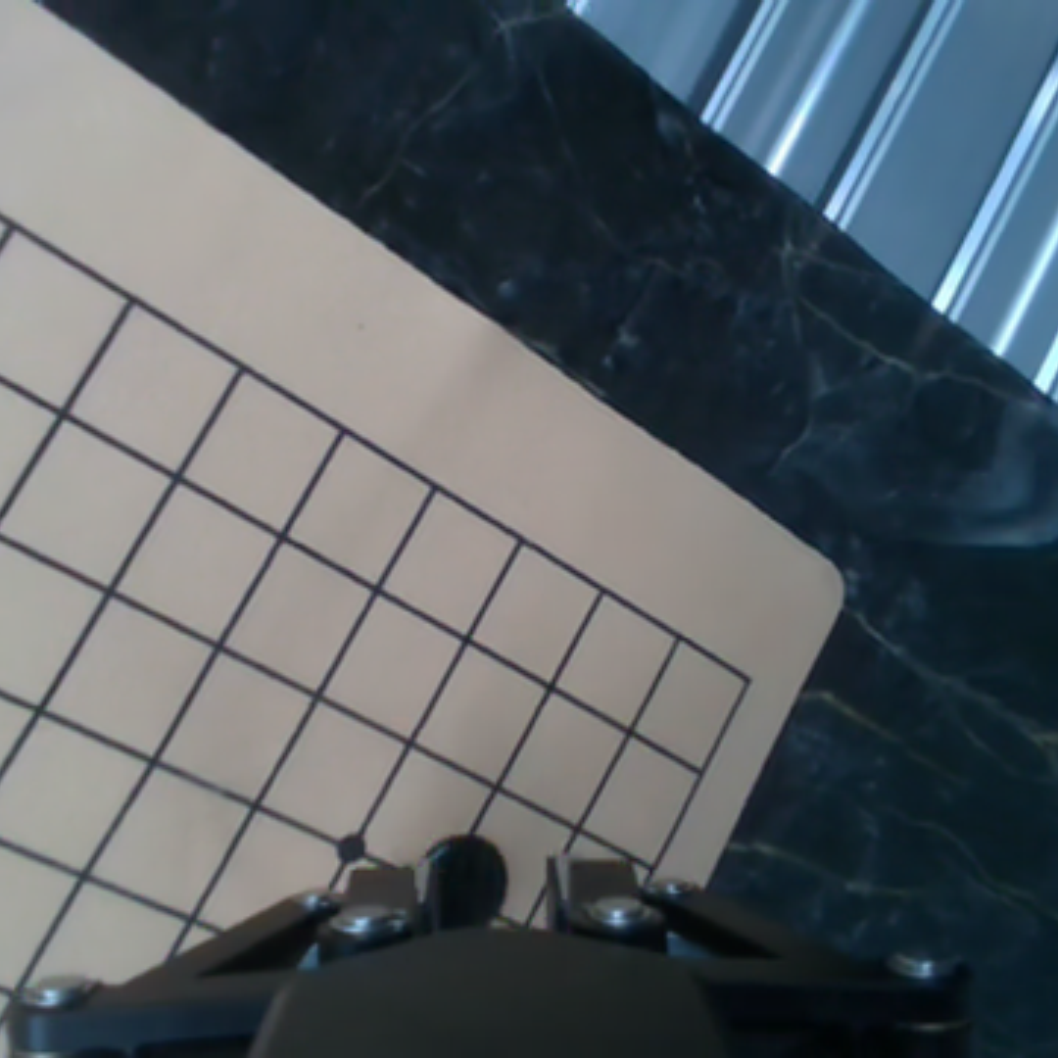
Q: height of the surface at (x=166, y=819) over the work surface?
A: About 0.0 in.
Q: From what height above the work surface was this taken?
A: About 9.6 in.
